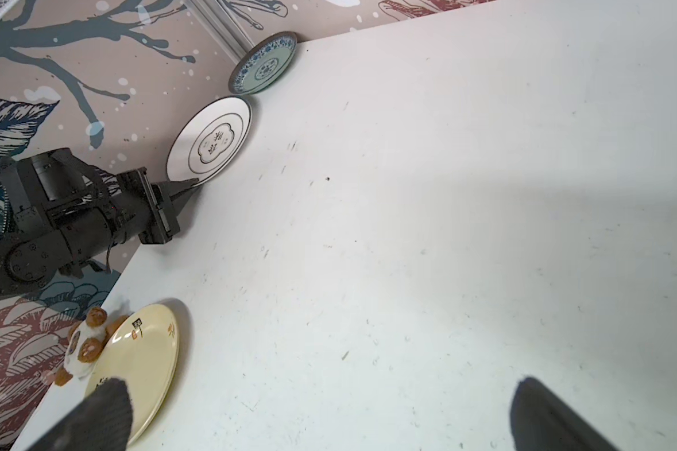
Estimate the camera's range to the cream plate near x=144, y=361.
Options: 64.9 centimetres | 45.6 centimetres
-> 45.6 centimetres
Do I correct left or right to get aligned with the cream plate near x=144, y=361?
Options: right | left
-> left
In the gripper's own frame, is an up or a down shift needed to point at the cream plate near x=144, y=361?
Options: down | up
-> down
